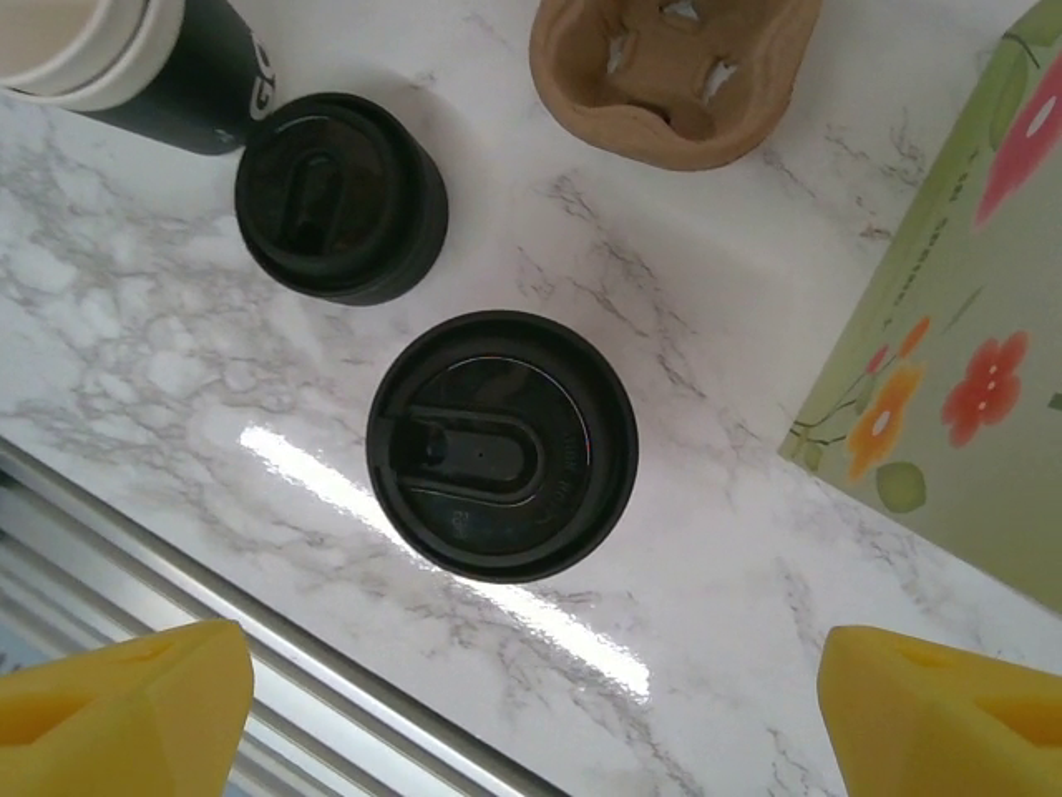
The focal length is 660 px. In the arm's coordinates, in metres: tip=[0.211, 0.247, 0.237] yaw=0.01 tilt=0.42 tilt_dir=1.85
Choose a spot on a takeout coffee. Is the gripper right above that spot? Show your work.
Takeout coffee: pixel (501, 444)
Where the gripper would land: (576, 515)
Offset right in the picture ≈ -0.022 m
Offset up in the picture ≈ 0.021 m
Picture right, in the arm's axes = (cos(yaw), sin(yaw)) = (cos(0.01), sin(0.01)) = (1.000, 0.010)
Picture up, in the arm's axes = (-sin(yaw), cos(yaw)) = (-0.010, 1.000)
Move = offset right × picture right + offset up × picture up = -0.022 × (1.000, 0.010) + 0.021 × (-0.010, 1.000) = (-0.022, 0.021) m
Target = tip + move = (0.211, 0.247) + (-0.022, 0.021) = (0.189, 0.268) m
Distance to move = √((-0.022)² + 0.021²) = 0.030 m
Lined up (within 0.02 m)? 0.030 ≥ 0.02, so no
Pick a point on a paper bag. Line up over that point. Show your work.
Paper bag: pixel (979, 334)
Where the gripper would land: (576, 515)
Offset right in the picture ≈ 0.106 m
Offset up in the picture ≈ 0.052 m
Picture right, in the arm's axes = (cos(yaw), sin(yaw)) = (cos(0.01), sin(0.01)) = (1.000, 0.010)
Picture up, in the arm's axes = (-sin(yaw), cos(yaw)) = (-0.010, 1.000)
Move = offset right × picture right + offset up × picture up = 0.106 × (1.000, 0.010) + 0.052 × (-0.010, 1.000) = (0.105, 0.053) m
Target = tip + move = (0.211, 0.247) + (0.105, 0.053) = (0.316, 0.300) m
Distance to move = √(0.105² + 0.053²) = 0.118 m
Already lined up (within 0.02 m)? 0.118 ≥ 0.02, so no
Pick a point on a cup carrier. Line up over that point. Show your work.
Cup carrier: pixel (672, 75)
Where the gripper would land: (576, 515)
Offset right in the picture ≈ 0.037 m
Offset up in the picture ≈ 0.180 m
Picture right, in the arm's axes = (cos(yaw), sin(yaw)) = (cos(0.01), sin(0.01)) = (1.000, 0.010)
Picture up, in the arm's axes = (-sin(yaw), cos(yaw)) = (-0.010, 1.000)
Move = offset right × picture right + offset up × picture up = 0.037 × (1.000, 0.010) + 0.180 × (-0.010, 1.000) = (0.035, 0.180) m
Target = tip + move = (0.211, 0.247) + (0.035, 0.180) = (0.246, 0.427) m
Distance to move = √(0.035² + 0.180²) = 0.183 m
Already lined up (within 0.02 m)? 0.183 ≥ 0.02, so no
